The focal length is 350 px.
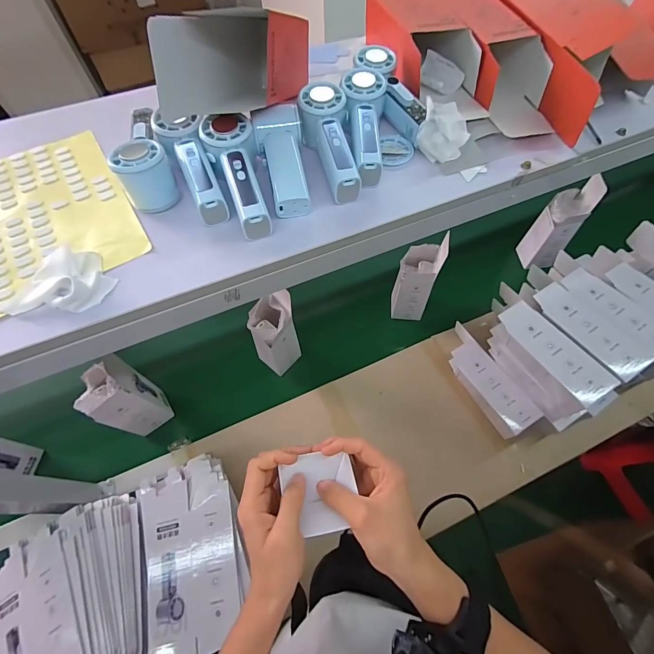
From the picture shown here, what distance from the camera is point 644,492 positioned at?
116.8 centimetres

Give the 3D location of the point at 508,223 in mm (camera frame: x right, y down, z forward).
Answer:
(476, -273, 912)

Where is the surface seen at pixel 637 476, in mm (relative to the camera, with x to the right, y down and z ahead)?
(1023, 488, 1176)

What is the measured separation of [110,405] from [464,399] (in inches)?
26.89

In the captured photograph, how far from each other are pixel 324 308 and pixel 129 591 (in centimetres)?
75.5

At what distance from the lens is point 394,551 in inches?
12.52

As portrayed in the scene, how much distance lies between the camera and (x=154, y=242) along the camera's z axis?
39.0 centimetres

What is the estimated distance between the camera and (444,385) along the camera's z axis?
775 mm

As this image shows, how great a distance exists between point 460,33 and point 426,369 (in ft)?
1.94

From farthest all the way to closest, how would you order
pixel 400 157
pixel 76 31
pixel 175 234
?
pixel 76 31 → pixel 400 157 → pixel 175 234

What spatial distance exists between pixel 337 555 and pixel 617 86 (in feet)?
2.54

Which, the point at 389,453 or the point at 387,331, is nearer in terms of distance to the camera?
the point at 389,453

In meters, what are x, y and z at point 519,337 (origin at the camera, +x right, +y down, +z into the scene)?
(0.336, 0.017, 0.615)

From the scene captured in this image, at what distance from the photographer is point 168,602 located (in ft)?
1.81

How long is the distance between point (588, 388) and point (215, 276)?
0.58 meters

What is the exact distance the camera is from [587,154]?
45.8 cm

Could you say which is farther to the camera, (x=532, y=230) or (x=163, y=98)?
(x=532, y=230)

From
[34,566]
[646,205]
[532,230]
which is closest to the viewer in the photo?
[34,566]

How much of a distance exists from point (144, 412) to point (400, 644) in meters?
0.56

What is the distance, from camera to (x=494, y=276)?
3.187 feet

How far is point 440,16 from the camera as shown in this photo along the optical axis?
0.45 metres

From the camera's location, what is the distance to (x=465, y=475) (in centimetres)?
72.8

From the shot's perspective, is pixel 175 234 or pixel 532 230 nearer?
pixel 175 234
